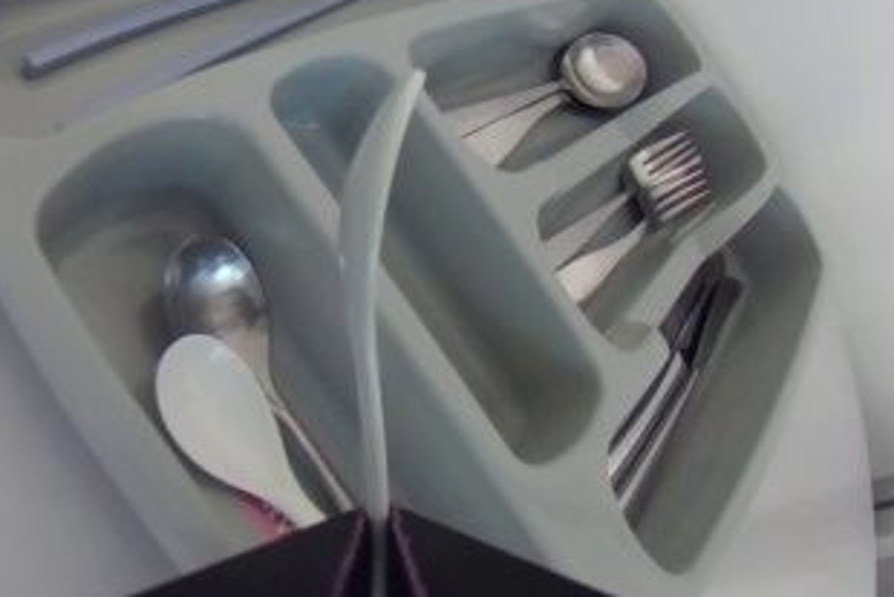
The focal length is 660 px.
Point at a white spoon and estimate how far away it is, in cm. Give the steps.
Position in the image: (223, 419)
Opposite edges: (178, 339), (263, 503)
Apparent size = √((263 − 178)² + (503 − 339)²) = 185 px
Physical size ≈ 4.5 cm
Depth = focal length × physical size / apparent size = 660 × 4.5 / 185 = 16.1 cm
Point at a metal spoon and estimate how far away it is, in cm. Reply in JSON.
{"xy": [211, 292], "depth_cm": 15.8}
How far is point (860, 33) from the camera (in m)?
0.417
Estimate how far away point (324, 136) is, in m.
0.189
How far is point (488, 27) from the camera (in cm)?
21.4
